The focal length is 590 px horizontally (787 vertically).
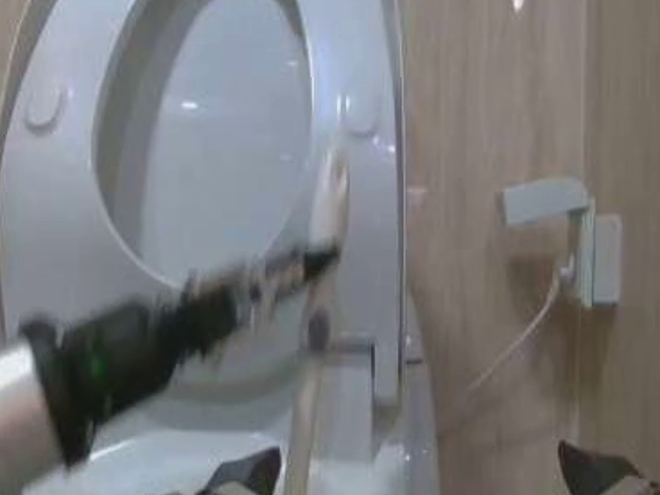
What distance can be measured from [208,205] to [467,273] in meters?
0.375

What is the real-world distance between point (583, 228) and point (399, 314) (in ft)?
1.164

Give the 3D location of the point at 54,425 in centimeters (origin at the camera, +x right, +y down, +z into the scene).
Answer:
(-13.9, 6.9, 30.8)

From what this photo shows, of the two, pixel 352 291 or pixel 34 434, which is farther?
pixel 352 291

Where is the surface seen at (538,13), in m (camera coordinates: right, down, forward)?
(0.306, -0.258, 0.829)

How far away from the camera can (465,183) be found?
2.690 feet

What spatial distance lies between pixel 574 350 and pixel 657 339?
0.601ft

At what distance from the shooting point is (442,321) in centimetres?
80.4

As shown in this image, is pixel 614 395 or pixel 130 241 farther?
pixel 614 395

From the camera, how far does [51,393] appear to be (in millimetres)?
307

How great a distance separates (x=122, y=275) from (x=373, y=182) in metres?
0.231

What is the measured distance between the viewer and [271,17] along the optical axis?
64.8 centimetres

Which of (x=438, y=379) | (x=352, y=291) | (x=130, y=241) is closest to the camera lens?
(x=352, y=291)

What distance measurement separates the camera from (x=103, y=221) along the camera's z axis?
0.540 metres

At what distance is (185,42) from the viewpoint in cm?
64.9

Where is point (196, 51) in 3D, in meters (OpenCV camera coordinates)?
(-0.141, -0.157, 0.647)

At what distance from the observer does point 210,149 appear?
0.624 m

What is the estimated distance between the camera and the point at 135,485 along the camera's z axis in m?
0.518

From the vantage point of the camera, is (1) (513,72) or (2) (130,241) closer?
(2) (130,241)

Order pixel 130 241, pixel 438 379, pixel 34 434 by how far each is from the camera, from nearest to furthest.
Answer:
pixel 34 434
pixel 130 241
pixel 438 379

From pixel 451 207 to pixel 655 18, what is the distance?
0.315 m

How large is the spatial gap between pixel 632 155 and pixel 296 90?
0.410 metres

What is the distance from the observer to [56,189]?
548 mm
